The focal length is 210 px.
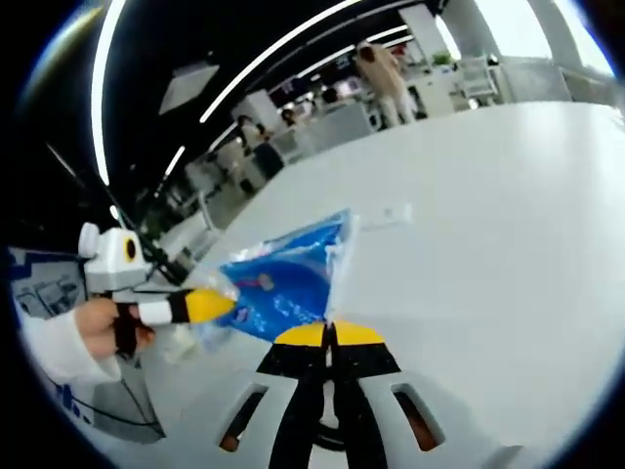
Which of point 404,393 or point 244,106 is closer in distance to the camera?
point 404,393

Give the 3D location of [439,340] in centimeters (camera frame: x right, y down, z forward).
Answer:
(11.6, 11.3, 16.3)

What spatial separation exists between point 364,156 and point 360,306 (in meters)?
0.518

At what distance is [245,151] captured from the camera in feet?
13.023

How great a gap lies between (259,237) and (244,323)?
16.53 inches

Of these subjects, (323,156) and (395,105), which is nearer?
(323,156)

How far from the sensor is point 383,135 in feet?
2.380

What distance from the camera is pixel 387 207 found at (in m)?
0.377

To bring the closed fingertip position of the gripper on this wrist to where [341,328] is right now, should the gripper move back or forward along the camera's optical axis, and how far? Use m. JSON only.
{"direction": "back", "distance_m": 0.036}

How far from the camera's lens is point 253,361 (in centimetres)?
24.9

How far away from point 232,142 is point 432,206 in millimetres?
4479

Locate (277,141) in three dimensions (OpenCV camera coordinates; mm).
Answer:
(-613, -1154, 2530)

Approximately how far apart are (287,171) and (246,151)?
3.562 meters

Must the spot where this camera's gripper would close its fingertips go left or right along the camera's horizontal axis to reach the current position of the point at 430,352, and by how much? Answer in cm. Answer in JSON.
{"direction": "right", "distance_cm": 9.4}

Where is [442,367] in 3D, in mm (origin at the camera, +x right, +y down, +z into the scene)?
(112, 132, 139)

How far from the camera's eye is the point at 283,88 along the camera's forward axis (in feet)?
9.260

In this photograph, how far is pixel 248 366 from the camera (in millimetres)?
242

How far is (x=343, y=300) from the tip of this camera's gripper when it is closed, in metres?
0.149

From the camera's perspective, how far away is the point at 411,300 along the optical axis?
0.217 meters

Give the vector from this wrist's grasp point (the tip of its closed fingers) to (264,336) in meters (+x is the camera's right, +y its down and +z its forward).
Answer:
(-0.061, 0.034, 0.021)

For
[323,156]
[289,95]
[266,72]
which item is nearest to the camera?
[323,156]

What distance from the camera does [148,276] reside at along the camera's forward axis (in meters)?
0.544

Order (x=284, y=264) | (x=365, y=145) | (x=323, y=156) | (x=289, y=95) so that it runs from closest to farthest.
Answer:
(x=284, y=264)
(x=365, y=145)
(x=323, y=156)
(x=289, y=95)

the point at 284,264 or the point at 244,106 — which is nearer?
the point at 284,264

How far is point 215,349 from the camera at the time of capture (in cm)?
29.9

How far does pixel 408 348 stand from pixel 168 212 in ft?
16.840

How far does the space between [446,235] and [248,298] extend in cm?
26.1
